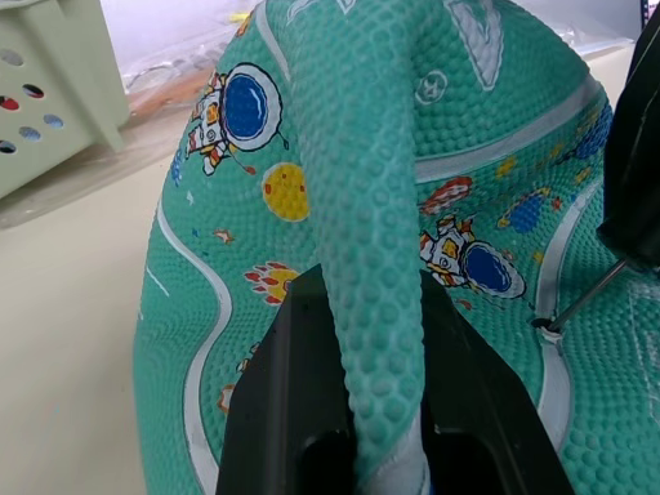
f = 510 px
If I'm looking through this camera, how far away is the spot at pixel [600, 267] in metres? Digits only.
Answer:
0.121
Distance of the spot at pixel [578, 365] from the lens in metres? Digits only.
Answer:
0.102
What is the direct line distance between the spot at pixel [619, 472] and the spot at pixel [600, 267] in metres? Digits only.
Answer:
0.051
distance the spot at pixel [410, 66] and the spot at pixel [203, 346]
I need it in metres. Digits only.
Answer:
0.078
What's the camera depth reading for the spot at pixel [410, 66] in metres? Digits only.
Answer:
0.075
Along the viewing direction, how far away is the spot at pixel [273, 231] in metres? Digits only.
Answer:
0.113
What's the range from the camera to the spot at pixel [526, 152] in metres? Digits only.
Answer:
0.111
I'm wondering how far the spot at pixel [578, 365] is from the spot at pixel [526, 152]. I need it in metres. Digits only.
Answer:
0.045
